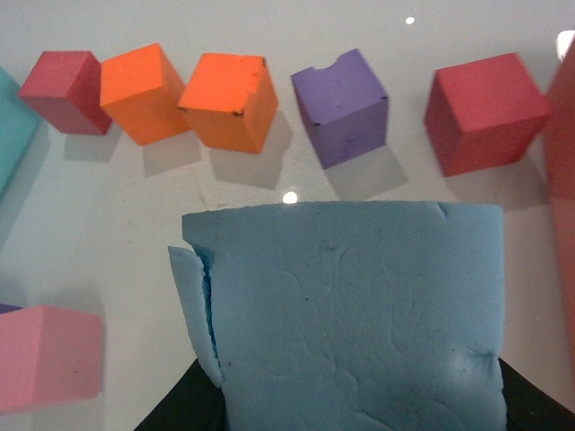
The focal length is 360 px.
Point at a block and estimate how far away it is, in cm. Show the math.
Position in the image: (359, 314)
Endpoints: (185, 316), (504, 316)
Apparent size = 504 - 185 = 319 px
Physical size ~ 6.1 cm
Depth = focal length * physical size / apparent size = 360 * 6.1 / 319 = 6.9 cm
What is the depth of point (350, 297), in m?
0.067
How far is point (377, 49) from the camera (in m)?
0.363
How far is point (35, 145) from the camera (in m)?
0.410
